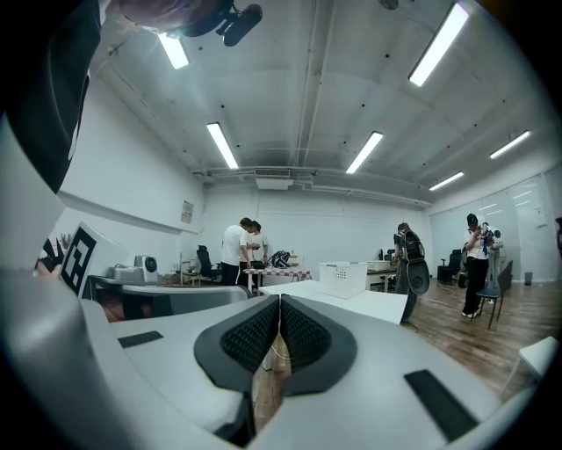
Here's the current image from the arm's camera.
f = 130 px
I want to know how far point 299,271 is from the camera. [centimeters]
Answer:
201.7 centimeters
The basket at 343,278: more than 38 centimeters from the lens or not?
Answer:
Yes
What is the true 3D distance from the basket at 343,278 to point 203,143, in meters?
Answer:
3.555 meters
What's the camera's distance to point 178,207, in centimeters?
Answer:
273.4 centimeters
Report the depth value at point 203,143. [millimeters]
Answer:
2477 millimeters
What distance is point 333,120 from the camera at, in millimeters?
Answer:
2164 millimeters
